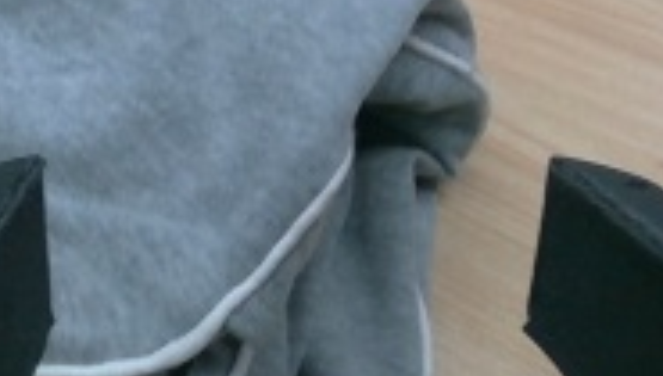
What distance is there between the garment at (5, 51) and the point at (317, 370) (centimeters)? A rough figure will do. Tell me briefly.
About 10 cm.
Of the point at (471, 51) and the garment at (5, 51), is the latter farther from the camera? Return a boolean.
False
Give me the range from the camera to the point at (127, 127). Measure in centimeters. A rough figure will do. Tell me briefly.
Estimated at 15 cm.
What's the depth to the point at (317, 370) (centimeters)? A rough figure will do. Tell me briefly.
16 cm, roughly.
